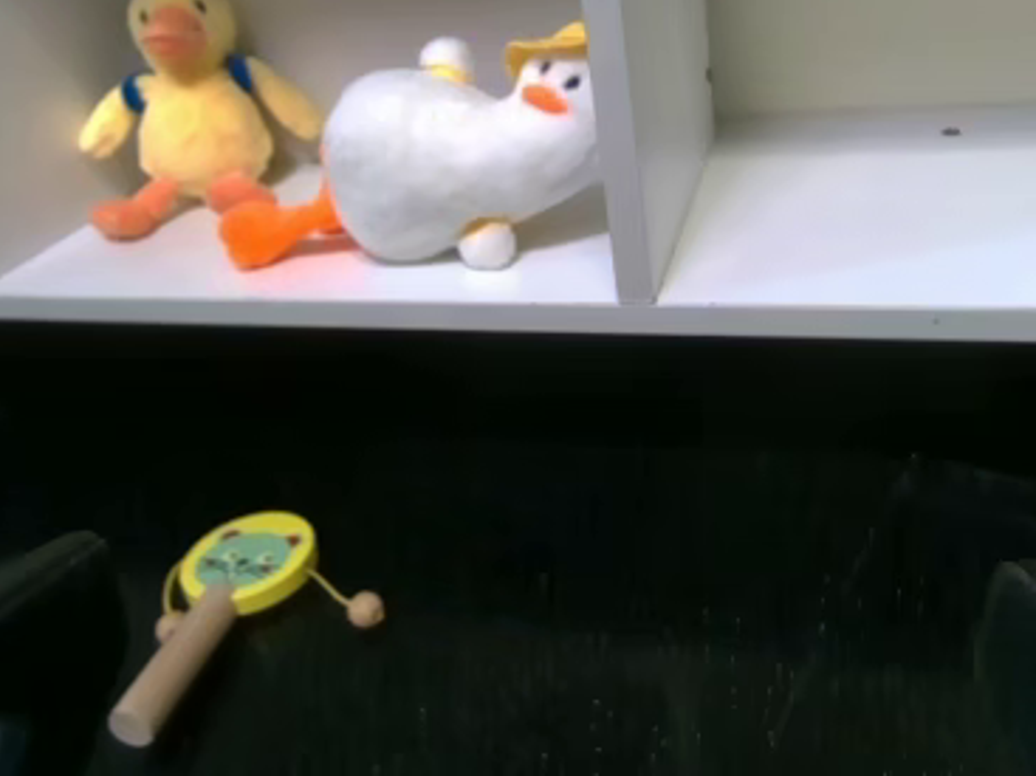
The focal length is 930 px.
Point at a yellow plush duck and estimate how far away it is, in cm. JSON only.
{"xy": [207, 139], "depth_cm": 45.8}
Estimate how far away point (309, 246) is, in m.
0.40
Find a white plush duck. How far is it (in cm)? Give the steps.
Location: (450, 159)
Endpoints: (396, 71), (418, 259)
Apparent size = √((418 - 396)² + (259 - 71)²) = 189 px
True size ≈ 7.5 cm
Depth = focal length · true size / apparent size = 930 · 7.5 / 189 = 36.9 cm
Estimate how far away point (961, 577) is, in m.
0.31
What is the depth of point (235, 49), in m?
0.51
